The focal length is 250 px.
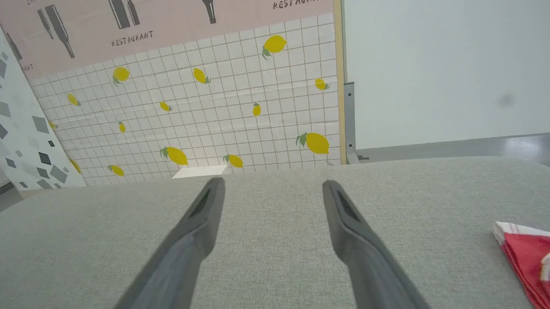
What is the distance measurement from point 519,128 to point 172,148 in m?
1.359

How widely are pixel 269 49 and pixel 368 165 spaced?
54.5cm

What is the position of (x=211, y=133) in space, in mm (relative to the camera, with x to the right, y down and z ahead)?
(-243, -81, 956)

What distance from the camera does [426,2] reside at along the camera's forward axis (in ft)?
2.746

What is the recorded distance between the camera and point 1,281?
0.907 feet

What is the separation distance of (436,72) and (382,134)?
0.932 ft

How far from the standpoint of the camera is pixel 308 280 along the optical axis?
224 mm

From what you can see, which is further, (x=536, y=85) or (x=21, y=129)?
(x=21, y=129)

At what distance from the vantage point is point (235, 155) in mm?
983

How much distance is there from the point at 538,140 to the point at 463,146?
278mm

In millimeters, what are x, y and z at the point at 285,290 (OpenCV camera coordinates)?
(9, 122, 219)

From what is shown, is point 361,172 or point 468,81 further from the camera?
point 468,81

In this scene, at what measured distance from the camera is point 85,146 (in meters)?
1.073

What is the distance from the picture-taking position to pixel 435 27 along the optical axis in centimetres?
86.3

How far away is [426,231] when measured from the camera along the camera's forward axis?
25.8 cm

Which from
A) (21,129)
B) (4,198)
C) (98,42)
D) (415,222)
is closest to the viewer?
(415,222)

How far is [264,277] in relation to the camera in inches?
9.19

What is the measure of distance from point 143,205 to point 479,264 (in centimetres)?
43.0

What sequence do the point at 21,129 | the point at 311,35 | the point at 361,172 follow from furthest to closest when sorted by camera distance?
the point at 21,129, the point at 311,35, the point at 361,172

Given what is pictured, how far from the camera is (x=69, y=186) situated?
1.204m

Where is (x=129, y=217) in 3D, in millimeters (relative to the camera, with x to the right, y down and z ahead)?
(-219, 96, 362)

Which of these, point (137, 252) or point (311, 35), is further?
point (311, 35)

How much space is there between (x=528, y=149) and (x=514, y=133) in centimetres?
9.0
